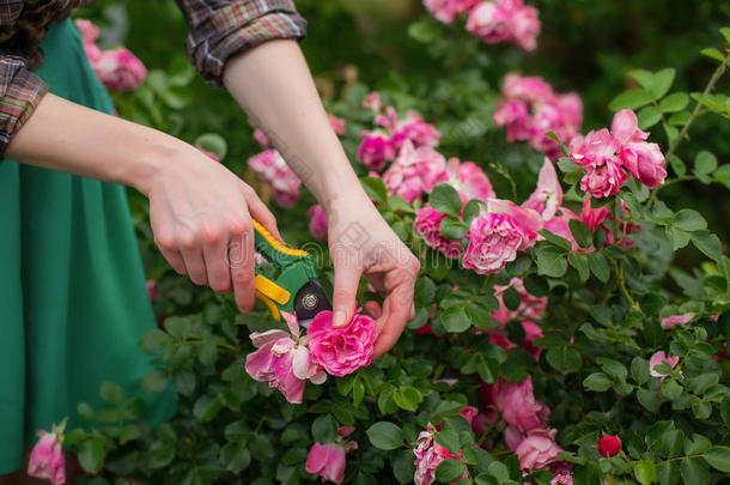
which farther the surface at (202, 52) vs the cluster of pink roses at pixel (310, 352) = surface at (202, 52)
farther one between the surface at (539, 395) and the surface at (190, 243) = surface at (539, 395)
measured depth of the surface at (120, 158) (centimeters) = 84.4
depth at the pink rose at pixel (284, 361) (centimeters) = 87.2
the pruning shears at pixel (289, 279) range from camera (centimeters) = 87.8
